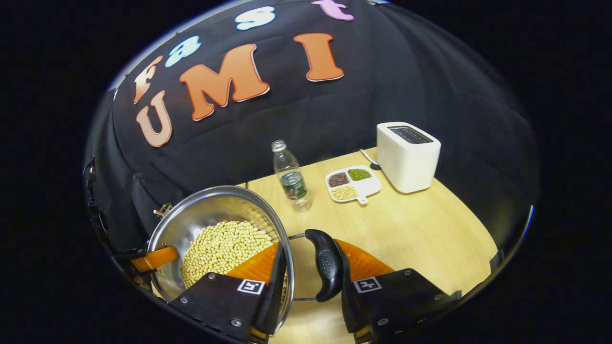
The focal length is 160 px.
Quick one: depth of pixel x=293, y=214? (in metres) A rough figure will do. Approximately 0.41 metres
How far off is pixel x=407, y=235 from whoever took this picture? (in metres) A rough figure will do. Approximately 0.26 metres
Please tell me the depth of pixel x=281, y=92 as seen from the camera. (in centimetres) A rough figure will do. Approximately 52 centimetres
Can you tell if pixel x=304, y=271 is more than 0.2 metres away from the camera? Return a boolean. True
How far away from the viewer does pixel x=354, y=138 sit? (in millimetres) Approximately 709 millimetres
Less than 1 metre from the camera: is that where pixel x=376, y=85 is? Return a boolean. True
